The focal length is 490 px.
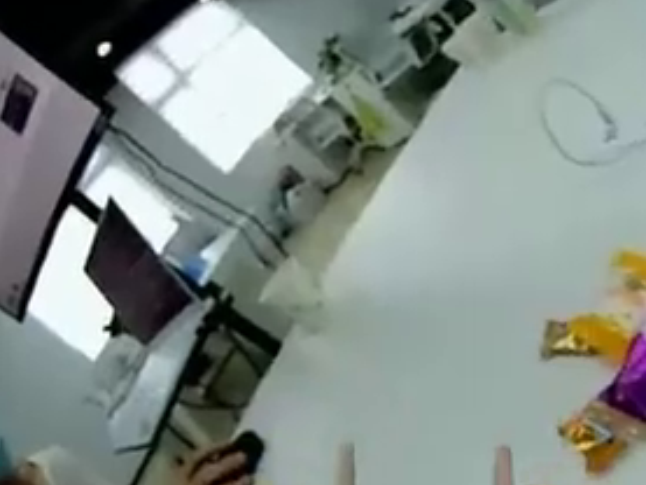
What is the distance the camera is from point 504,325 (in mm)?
408

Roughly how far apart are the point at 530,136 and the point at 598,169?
16.2 cm

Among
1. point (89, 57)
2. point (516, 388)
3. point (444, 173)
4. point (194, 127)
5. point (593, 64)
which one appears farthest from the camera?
point (194, 127)

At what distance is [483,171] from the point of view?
23.65 inches

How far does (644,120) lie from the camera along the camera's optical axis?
11.93 inches

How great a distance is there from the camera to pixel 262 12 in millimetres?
3989

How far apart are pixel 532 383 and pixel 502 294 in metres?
0.117

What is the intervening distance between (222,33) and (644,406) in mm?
4333

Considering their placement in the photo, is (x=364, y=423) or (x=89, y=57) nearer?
(x=364, y=423)

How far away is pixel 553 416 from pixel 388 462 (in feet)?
0.980

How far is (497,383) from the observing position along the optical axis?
1.243ft

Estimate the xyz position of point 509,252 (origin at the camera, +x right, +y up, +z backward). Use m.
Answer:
(0.177, -0.009, -0.448)

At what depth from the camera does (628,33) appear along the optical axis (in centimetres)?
36.0

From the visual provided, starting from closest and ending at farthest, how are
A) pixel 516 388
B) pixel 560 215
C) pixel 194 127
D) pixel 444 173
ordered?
1. pixel 516 388
2. pixel 560 215
3. pixel 444 173
4. pixel 194 127

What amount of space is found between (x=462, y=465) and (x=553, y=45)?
48.3 cm

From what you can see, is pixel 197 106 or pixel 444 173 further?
pixel 197 106

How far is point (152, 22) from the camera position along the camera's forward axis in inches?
148.65

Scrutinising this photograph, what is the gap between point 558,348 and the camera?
0.314 metres

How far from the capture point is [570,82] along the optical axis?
44.5 centimetres

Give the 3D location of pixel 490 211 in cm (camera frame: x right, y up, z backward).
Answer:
(18.6, 3.6, -52.9)

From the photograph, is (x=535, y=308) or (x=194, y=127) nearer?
(x=535, y=308)

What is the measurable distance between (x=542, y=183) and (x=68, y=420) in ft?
14.369

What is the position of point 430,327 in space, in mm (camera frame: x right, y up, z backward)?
(127, -102, -575)
